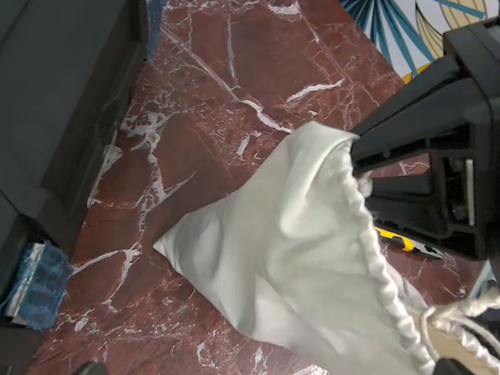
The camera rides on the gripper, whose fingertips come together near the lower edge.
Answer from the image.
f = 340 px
Operator: The gripper tips — how far from the cream cloth soil bag at x=278, y=251? Reply in plain English.
Robot: Distance from the fingertips to the cream cloth soil bag at x=278, y=251: 69 mm.
